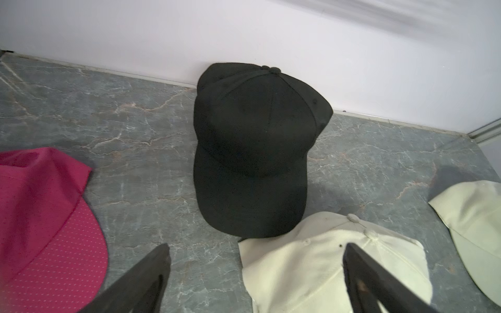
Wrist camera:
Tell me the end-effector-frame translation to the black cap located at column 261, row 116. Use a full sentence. The fingertips will meet the black cap after a gripper-frame move of 12mm to the right, 28mm up and 153mm forward.
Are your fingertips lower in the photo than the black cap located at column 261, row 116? Yes.
